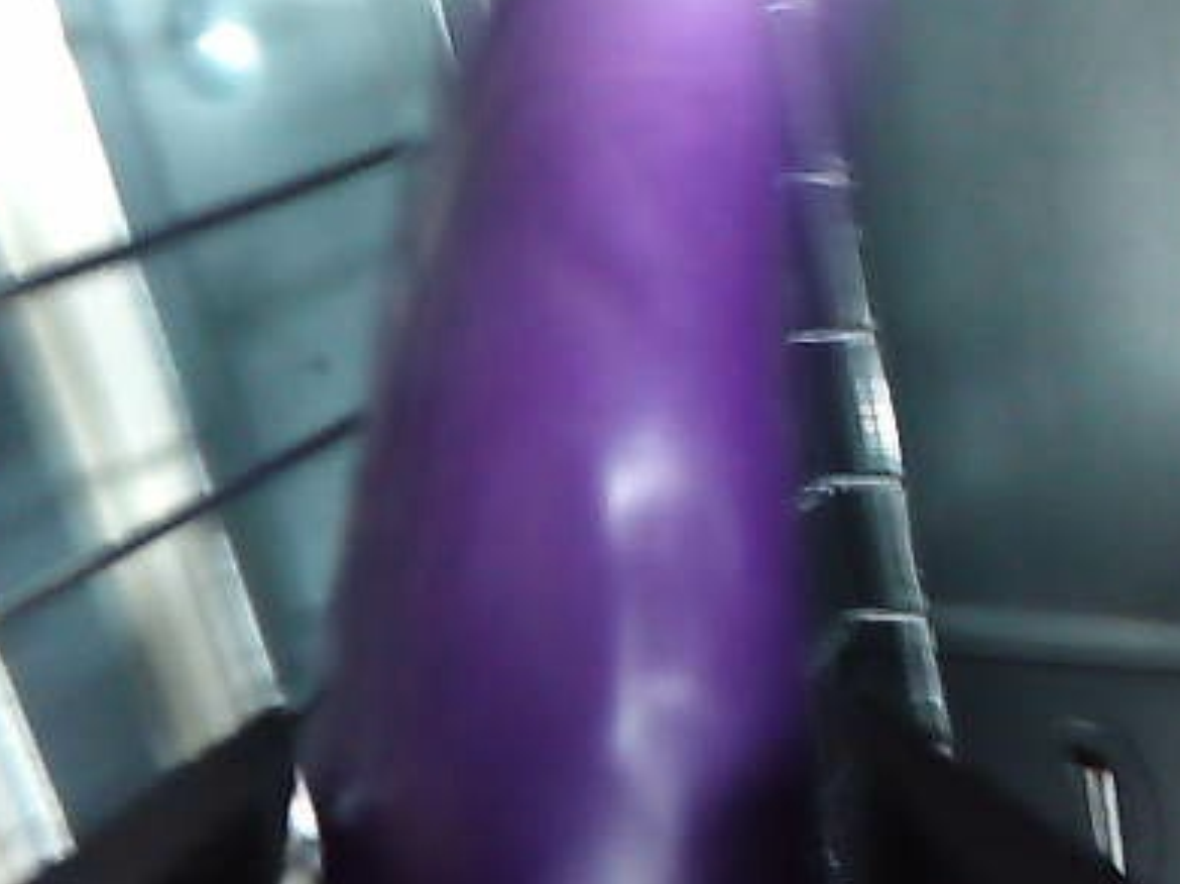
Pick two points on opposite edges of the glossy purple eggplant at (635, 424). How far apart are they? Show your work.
Real span ~ 3.1 cm
Opposite edges: (376, 427), (790, 423)
Span in pixels = sqrt((790 - 376)**2 + (427 - 423)**2) = 414 px
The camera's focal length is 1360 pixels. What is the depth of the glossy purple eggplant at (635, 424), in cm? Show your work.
Depth = focal length * real span / span in pixels = 1360 * 3.1 / 414 = 10.2 cm
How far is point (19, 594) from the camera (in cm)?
18.6
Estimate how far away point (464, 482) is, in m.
0.096
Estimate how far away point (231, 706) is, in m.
0.214
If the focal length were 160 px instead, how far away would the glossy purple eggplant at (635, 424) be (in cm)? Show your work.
Depth = focal length * real span / span in pixels = 160 * 3.1 / 414 = 1.2 cm
